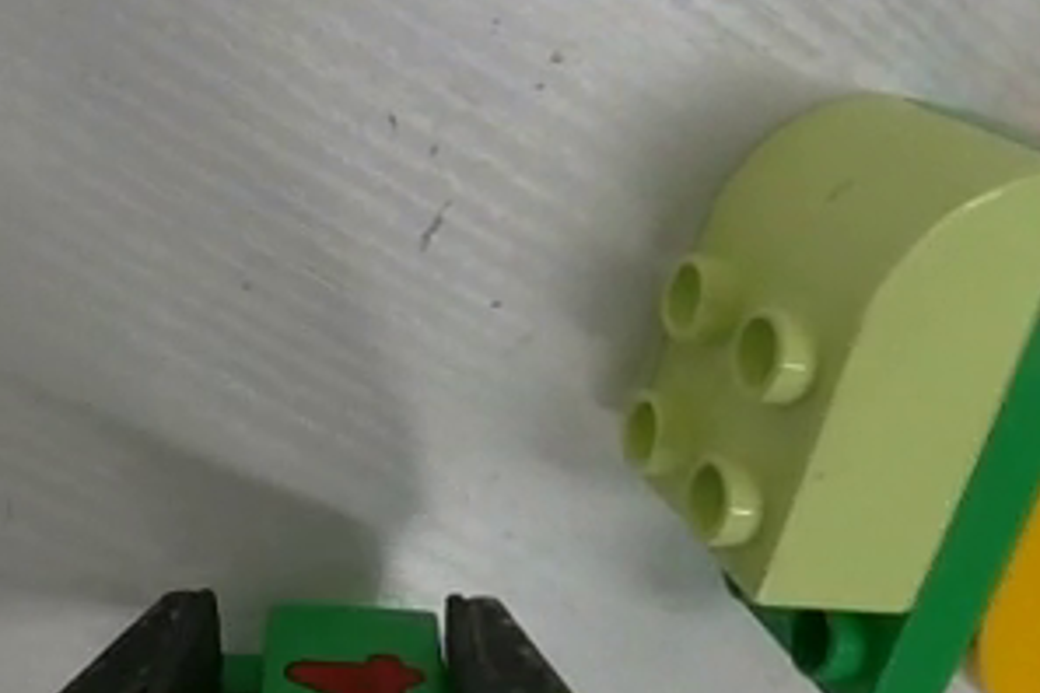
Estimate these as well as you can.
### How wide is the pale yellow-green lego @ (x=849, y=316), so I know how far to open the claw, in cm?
The real-world width of the pale yellow-green lego @ (x=849, y=316) is close to 3cm.

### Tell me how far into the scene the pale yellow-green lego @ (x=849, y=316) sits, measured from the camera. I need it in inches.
The camera sees the pale yellow-green lego @ (x=849, y=316) at a depth of 5in.

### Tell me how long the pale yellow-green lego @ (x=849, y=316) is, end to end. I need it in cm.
Taking its longest dimension, the pale yellow-green lego @ (x=849, y=316) measures about 5cm.

